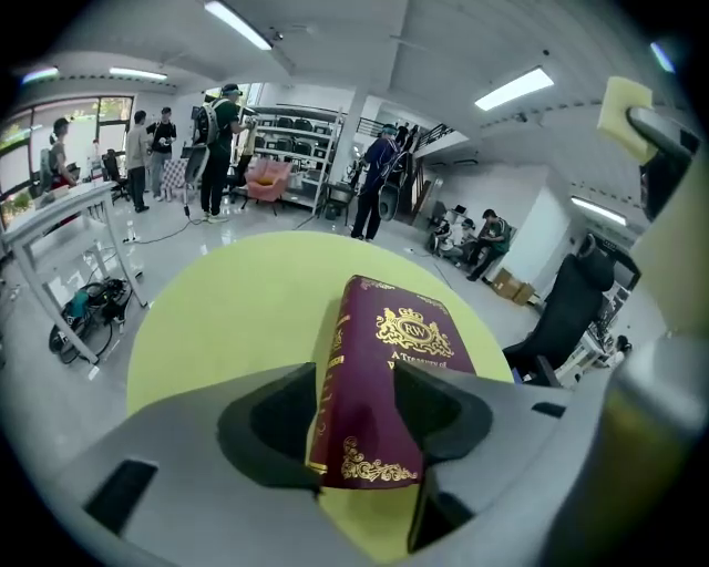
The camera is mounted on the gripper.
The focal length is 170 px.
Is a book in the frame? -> yes
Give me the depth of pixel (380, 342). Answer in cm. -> about 15.3 cm
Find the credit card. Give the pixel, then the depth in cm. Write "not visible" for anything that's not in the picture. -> not visible
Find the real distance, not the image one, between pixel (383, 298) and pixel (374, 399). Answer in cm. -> about 12.4 cm
